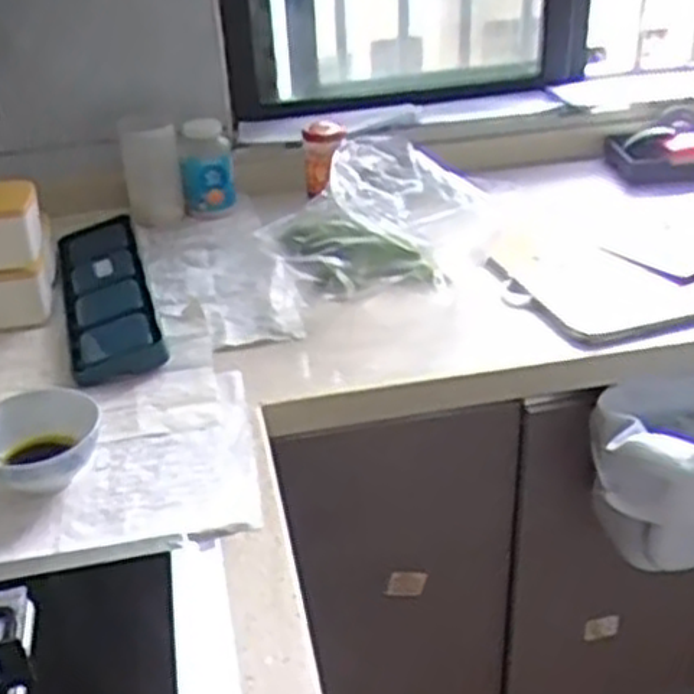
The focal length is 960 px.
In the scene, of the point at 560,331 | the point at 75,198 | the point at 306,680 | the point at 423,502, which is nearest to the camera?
the point at 306,680

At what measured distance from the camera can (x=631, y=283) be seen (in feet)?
4.113

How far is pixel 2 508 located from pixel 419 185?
66.1 cm

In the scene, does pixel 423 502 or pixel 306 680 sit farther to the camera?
pixel 423 502

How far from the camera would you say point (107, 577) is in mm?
822

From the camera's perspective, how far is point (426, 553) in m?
1.333

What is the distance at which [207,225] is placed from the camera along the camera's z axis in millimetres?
1407

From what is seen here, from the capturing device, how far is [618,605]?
142.7 centimetres

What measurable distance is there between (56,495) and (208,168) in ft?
2.041

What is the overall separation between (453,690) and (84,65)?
1.103 m

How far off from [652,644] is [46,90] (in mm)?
1273

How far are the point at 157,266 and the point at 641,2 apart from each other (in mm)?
957

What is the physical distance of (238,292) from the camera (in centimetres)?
126.8

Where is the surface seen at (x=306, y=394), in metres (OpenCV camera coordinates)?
(-0.046, 0.055, 1.102)

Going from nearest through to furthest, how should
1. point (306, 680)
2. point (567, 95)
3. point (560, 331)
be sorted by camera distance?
point (306, 680), point (560, 331), point (567, 95)

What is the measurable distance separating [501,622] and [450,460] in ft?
1.078

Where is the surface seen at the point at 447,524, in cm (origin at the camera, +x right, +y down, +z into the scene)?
(13.7, 24.2, 130.7)

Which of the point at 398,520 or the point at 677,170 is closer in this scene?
the point at 398,520

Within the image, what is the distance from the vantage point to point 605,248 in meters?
1.305

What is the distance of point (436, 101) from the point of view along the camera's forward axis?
156.8cm

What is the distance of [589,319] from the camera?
1294 mm

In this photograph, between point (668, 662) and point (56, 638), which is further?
point (668, 662)

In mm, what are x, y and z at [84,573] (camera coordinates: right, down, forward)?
(-228, 197, 825)
